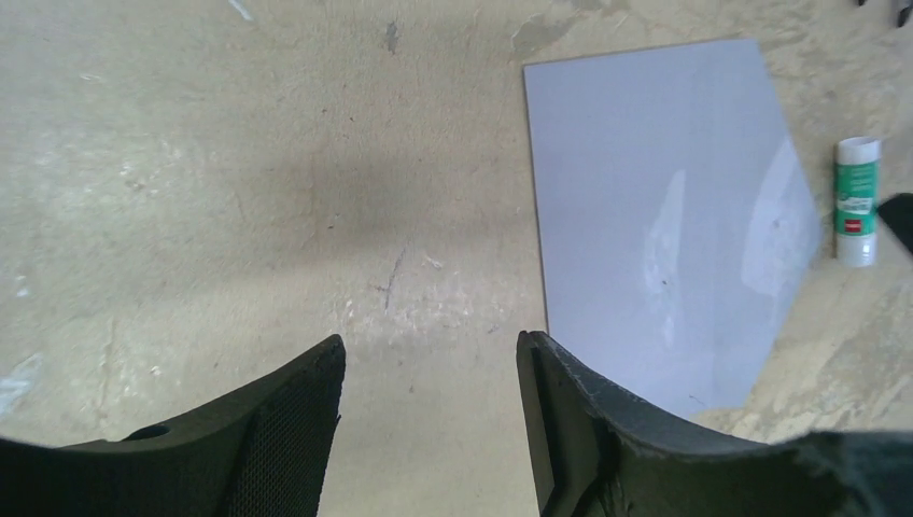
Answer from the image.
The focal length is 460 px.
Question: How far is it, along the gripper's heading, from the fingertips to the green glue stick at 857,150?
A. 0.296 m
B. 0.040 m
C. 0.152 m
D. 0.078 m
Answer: C

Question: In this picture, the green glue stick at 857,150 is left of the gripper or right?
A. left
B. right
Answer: B

